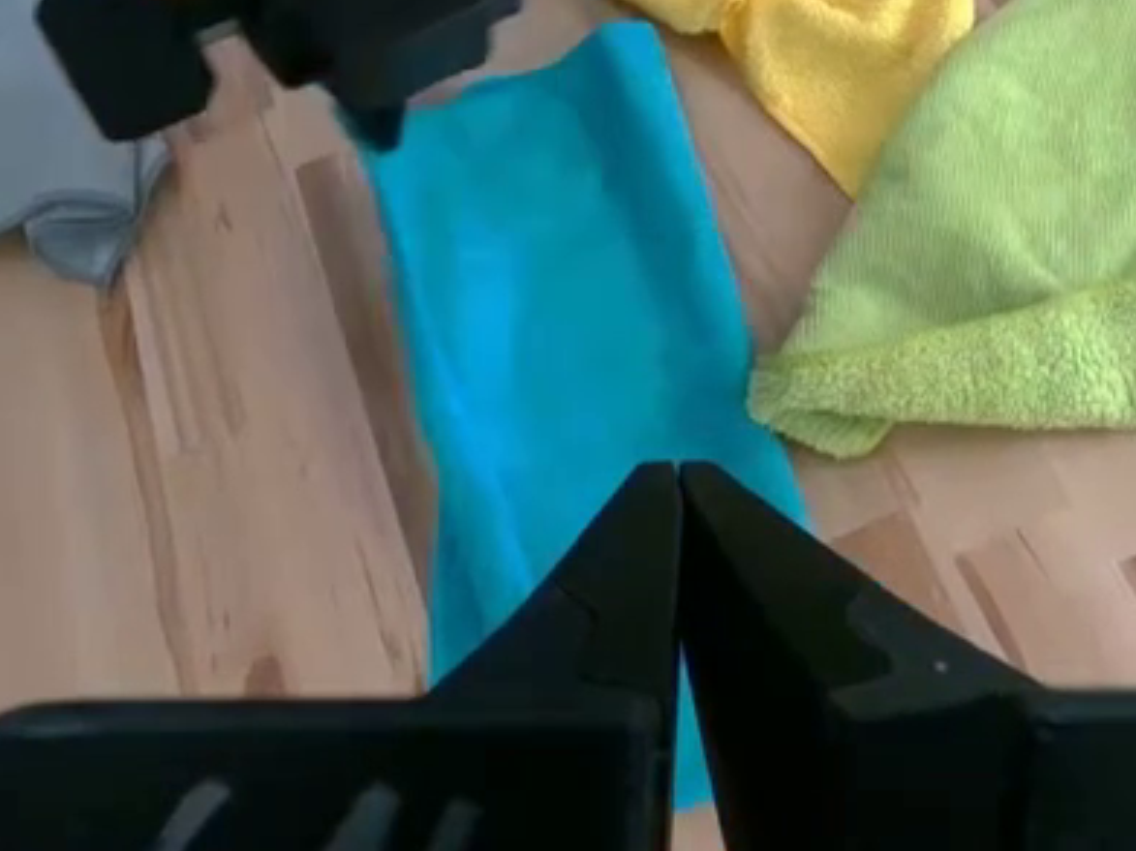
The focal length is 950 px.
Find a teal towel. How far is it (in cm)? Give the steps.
Location: (562, 274)
Edge pixels: (414, 384), (734, 288)
Apparent size = sqrt((734 - 414)**2 + (384 - 288)**2) = 334 px
Physical size ~ 12.8 cm
Distance = focal length * physical size / apparent size = 950 * 12.8 / 334 = 36.4 cm
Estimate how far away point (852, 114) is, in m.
0.385
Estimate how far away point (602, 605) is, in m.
0.070
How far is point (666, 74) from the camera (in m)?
0.411
